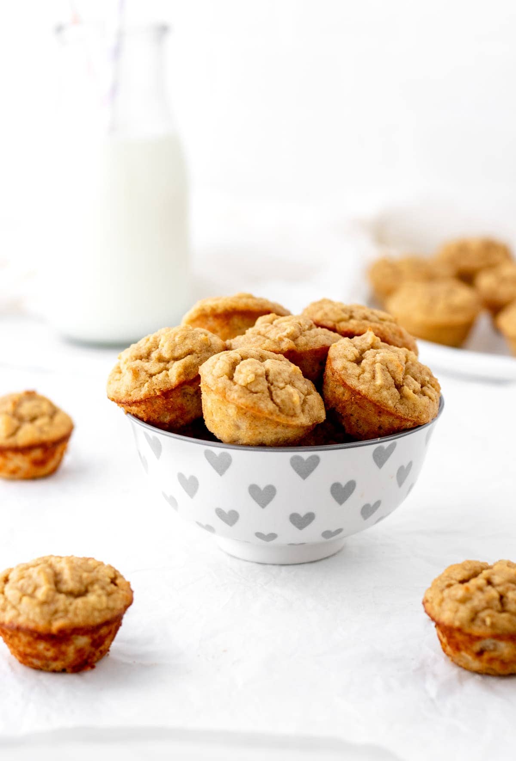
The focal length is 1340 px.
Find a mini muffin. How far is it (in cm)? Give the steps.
Location: (257, 398)
Edges: (201, 381), (323, 419)
Size in pixels = √((323 - 201)² + (419 - 381)²) = 128 px
Real size ≈ 4.3 cm
Distance from the camera = focal length · real size / size in pixels = 1340 · 4.3 / 128 = 45.0 cm
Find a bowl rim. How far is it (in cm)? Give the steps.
Location: (293, 449)
Edges: (131, 419), (439, 417)
Size in pixels = √((439 - 131)² + (419 - 417)²) = 308 px
Real size ≈ 10.5 cm
Distance from the camera = focal length · real size / size in pixels = 1340 · 10.5 / 308 = 45.7 cm
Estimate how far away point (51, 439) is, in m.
0.567
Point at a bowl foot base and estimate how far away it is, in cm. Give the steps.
Location: (281, 552)
Edges: (218, 546), (340, 549)
Size in pixels = √((340 - 218)² + (549 - 546)²) = 122 px
Real size ≈ 4.5 cm
Distance from the camera = focal length · real size / size in pixels = 1340 · 4.5 / 122 = 49.4 cm
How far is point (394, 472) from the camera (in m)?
0.471
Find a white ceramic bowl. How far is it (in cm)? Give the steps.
Location: (281, 488)
Edges: (153, 488), (411, 488)
Size in pixels = 411 - 153 = 258 px
Real size ≈ 9.0 cm
Distance from the camera = focal length · real size / size in pixels = 1340 · 9.0 / 258 = 46.7 cm
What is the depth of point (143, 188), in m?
0.732
